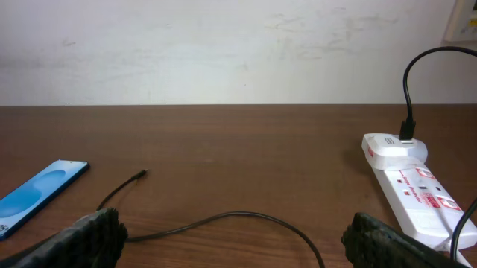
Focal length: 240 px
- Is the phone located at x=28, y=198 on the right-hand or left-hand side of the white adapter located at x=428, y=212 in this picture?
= left
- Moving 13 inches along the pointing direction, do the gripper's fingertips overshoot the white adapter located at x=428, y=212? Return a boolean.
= true
